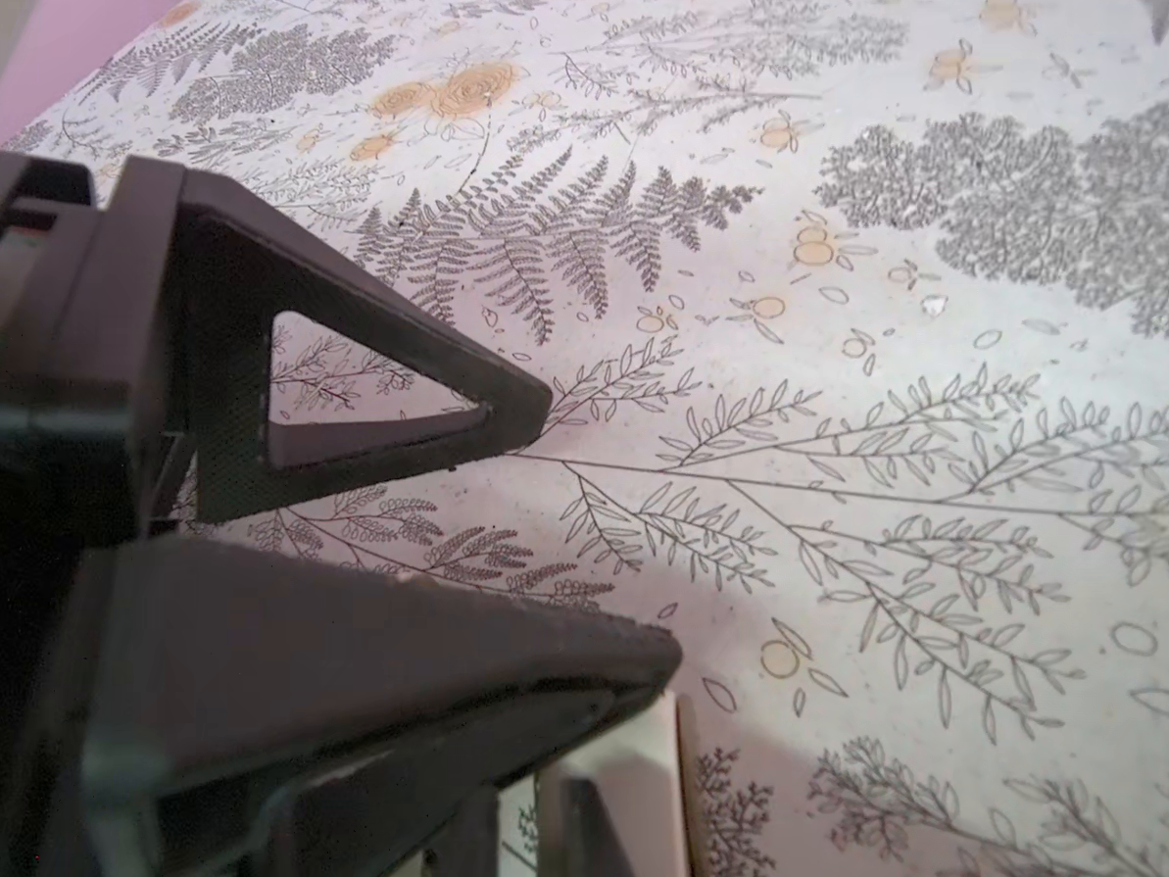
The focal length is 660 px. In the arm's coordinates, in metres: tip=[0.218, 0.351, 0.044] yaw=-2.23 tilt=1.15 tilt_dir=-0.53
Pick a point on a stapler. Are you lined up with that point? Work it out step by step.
Stapler: pixel (665, 770)
Spot straight below the gripper: (522, 823)
Offset right in the picture ≈ 0.020 m
Offset up in the picture ≈ 0.008 m
Picture right, in the arm's axes = (cos(yaw), sin(yaw)) = (cos(-2.23), sin(-2.23)) = (-0.612, -0.790)
Picture up, in the arm's axes = (-sin(yaw), cos(yaw)) = (0.790, -0.612)
Move = offset right × picture right + offset up × picture up = 0.020 × (-0.612, -0.790) + 0.008 × (0.790, -0.612) = (-0.006, -0.021) m
Goal = tip + move = (0.218, 0.351) + (-0.006, -0.021) = (0.212, 0.330) m
Distance to move = √((-0.006)² + (-0.021)²) = 0.022 m
Lined up (within 0.02 m)? 0.022 ≥ 0.02, so no
